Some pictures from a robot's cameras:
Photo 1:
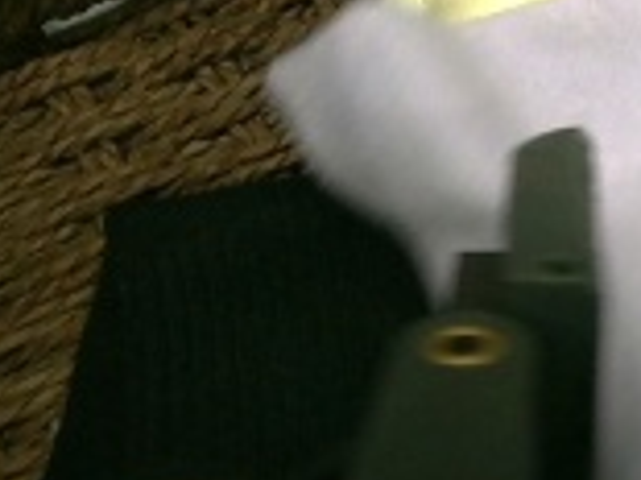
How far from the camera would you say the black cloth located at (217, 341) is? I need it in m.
0.154 m

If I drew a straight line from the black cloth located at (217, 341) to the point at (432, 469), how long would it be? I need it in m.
0.096 m

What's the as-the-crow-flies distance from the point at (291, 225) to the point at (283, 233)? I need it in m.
0.002 m

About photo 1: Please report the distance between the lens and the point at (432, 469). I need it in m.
0.060 m

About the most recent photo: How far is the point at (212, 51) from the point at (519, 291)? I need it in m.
0.110 m

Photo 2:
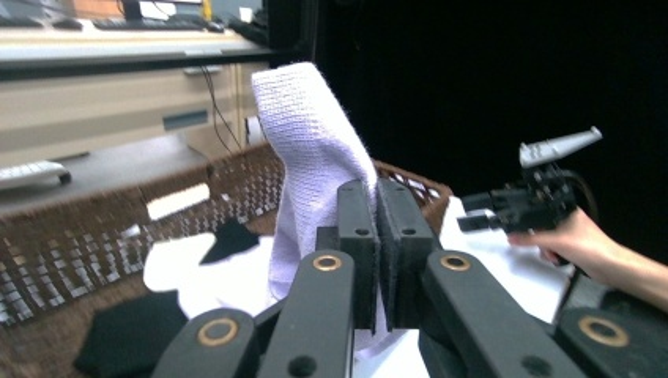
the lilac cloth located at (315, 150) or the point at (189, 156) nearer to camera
the lilac cloth located at (315, 150)

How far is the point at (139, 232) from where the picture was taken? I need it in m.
0.386 m

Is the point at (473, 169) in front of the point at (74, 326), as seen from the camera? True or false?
false

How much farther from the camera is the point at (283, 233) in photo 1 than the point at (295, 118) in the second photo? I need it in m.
0.049 m

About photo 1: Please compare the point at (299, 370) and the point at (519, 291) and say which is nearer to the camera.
the point at (519, 291)

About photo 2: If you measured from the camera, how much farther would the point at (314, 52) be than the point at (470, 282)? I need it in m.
1.490 m

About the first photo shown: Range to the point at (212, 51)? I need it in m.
0.172 m

